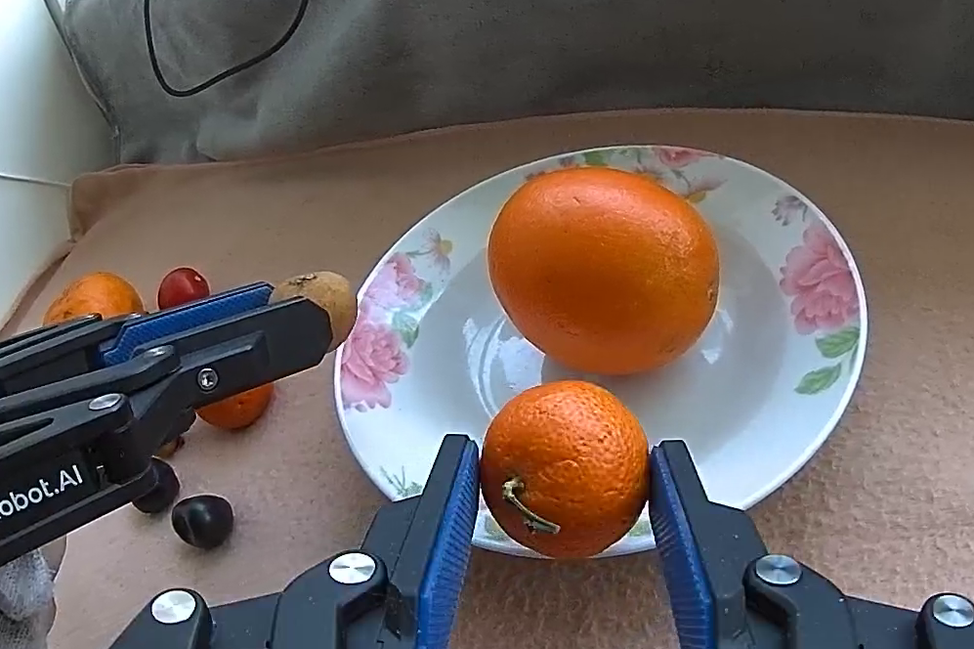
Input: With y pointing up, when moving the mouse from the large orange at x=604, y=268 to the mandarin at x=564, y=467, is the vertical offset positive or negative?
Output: negative
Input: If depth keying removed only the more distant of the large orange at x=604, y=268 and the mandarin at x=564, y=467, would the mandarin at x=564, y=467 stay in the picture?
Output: yes
